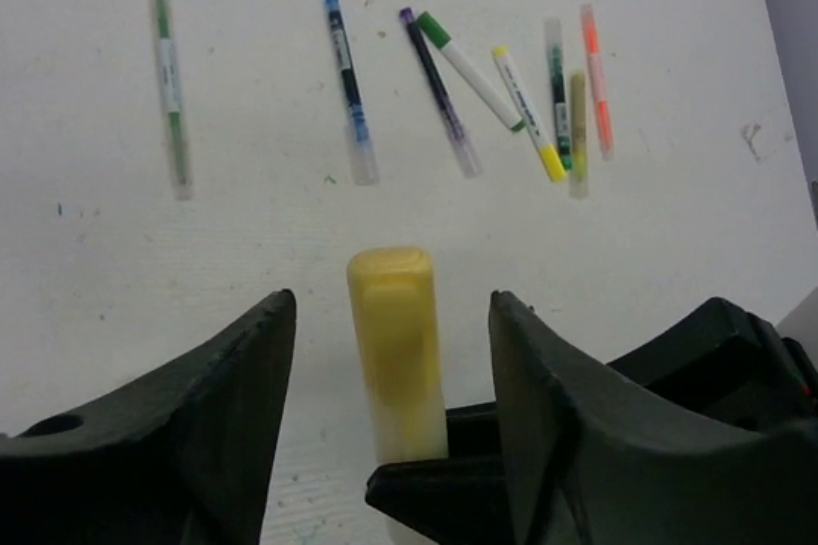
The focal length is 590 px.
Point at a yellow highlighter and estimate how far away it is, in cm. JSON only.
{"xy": [390, 280], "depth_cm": 16.3}
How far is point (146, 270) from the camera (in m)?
0.339
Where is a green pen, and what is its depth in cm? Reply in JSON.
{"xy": [161, 9], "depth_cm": 37.3}
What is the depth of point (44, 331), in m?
0.309
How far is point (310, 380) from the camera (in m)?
0.369
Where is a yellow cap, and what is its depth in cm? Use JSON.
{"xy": [553, 163], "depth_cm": 49.6}
